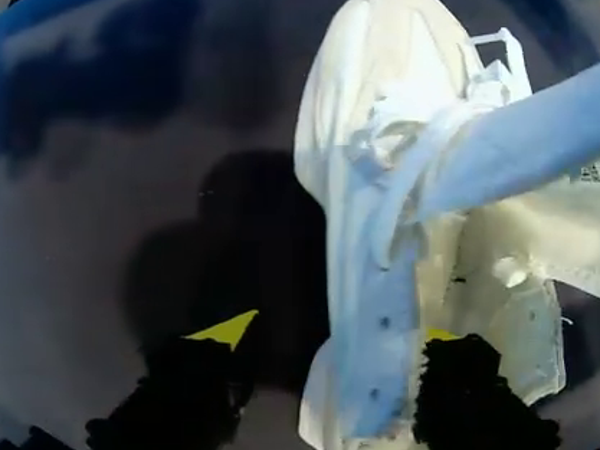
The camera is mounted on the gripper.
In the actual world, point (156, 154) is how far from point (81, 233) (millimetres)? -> 81 millimetres
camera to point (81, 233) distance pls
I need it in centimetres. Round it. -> 17 centimetres
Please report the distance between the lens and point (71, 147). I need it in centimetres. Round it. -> 17 centimetres
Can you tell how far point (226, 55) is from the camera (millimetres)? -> 166 millimetres
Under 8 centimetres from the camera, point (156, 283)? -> No
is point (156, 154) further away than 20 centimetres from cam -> No
